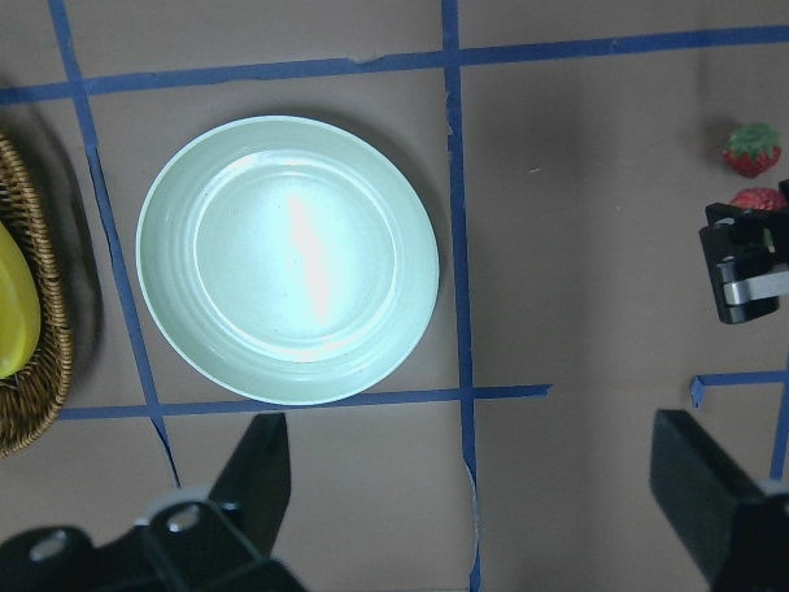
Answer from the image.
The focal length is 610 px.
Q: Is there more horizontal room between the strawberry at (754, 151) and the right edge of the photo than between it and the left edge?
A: no
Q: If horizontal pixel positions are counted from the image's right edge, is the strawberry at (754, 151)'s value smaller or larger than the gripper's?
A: smaller
